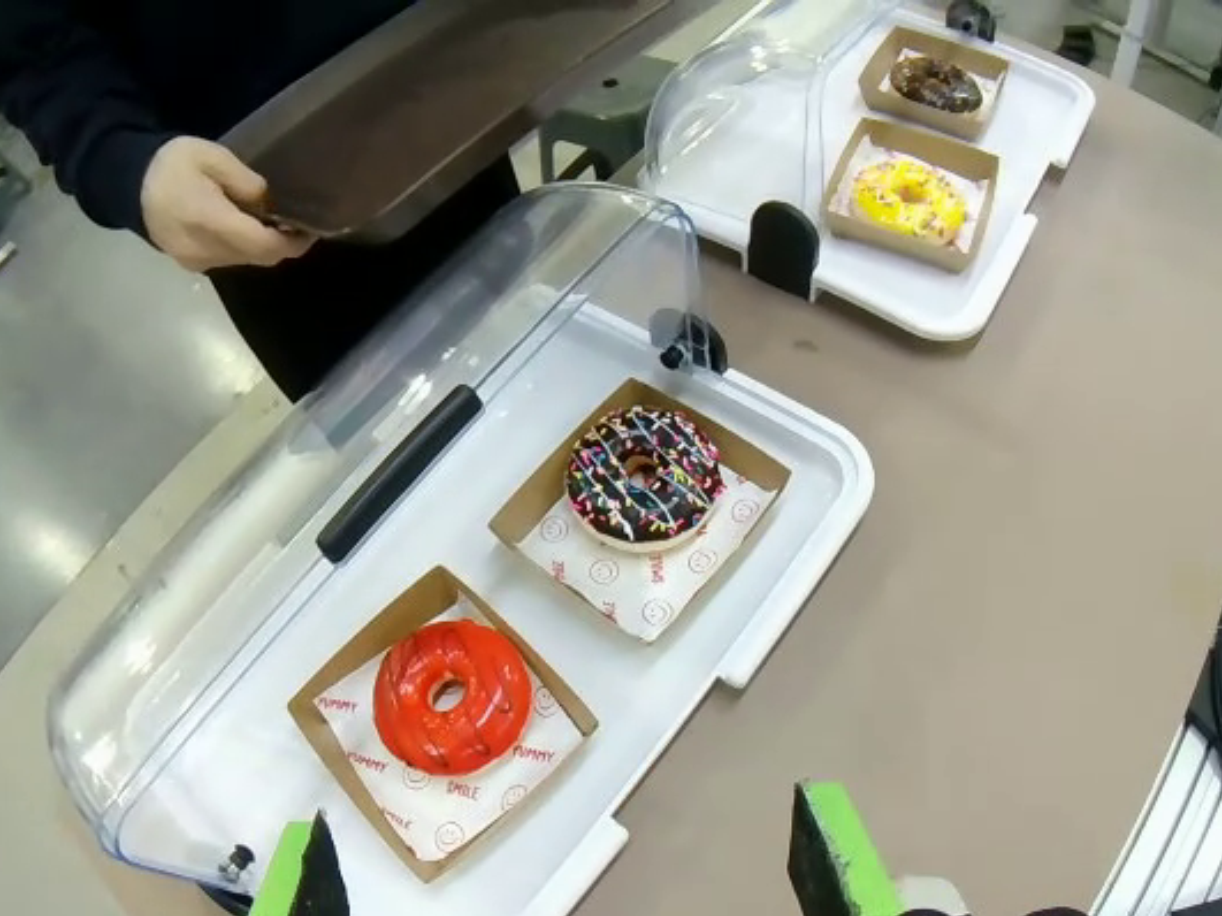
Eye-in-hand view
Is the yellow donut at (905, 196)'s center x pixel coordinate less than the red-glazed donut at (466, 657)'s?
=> no
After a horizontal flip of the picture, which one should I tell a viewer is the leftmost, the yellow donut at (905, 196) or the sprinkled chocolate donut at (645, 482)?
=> the yellow donut
